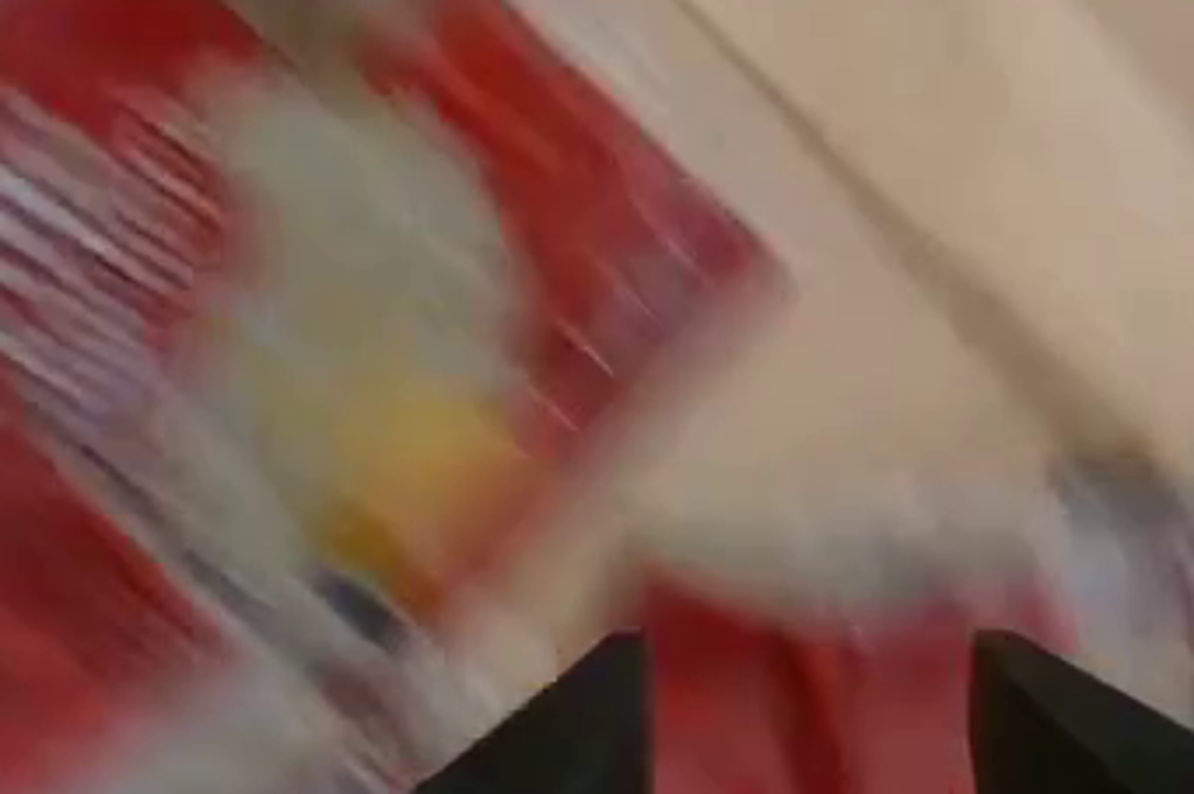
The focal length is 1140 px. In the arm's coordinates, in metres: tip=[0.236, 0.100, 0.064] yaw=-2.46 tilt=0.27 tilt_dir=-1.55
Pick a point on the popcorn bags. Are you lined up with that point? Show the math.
Popcorn bags: at (134, 438)
Spot straight below the gripper: (708, 522)
Error right in the picture ≈ -0.079 m
Error up in the picture ≈ 0.017 m
Picture right, in the arm's axes = (cos(yaw), sin(yaw)) = (cos(-2.46), sin(-2.46)) = (-0.777, -0.630)
Picture up, in the arm's axes = (-sin(yaw), cos(yaw)) = (0.630, -0.777)
Move = error right × picture right + error up × picture up = -0.079 × (-0.777, -0.630) + 0.017 × (0.630, -0.777) = (0.072, 0.037) m
Goal = tip + move = (0.236, 0.100) + (0.072, 0.037) = (0.308, 0.137) m
Length of the move = √(0.072² + 0.037²) = 0.081 m
Lined up (within 0.02 m)? 0.081 ≥ 0.02, so no
